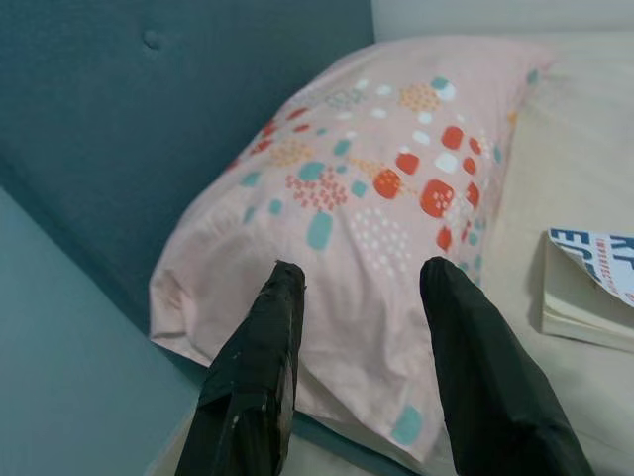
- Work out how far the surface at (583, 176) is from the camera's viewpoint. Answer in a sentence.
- The range from the camera to the surface at (583, 176) is 21.2 inches.
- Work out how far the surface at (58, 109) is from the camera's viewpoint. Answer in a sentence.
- The range from the camera to the surface at (58, 109) is 16.2 inches.
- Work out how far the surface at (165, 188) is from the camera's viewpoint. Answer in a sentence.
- The range from the camera to the surface at (165, 188) is 21.6 inches.
